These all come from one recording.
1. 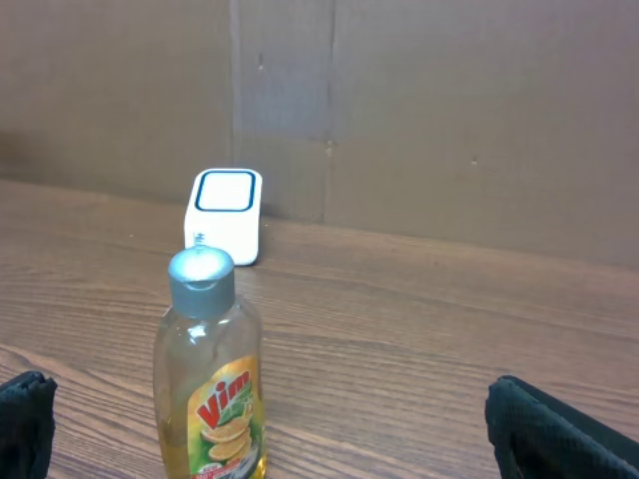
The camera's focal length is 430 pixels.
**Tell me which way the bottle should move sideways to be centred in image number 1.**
right

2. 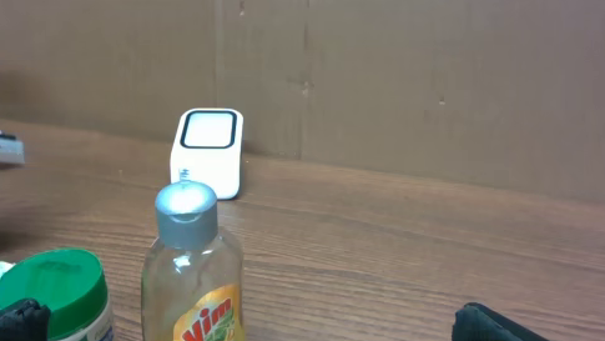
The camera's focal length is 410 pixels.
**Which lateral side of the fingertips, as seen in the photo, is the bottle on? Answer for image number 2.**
left

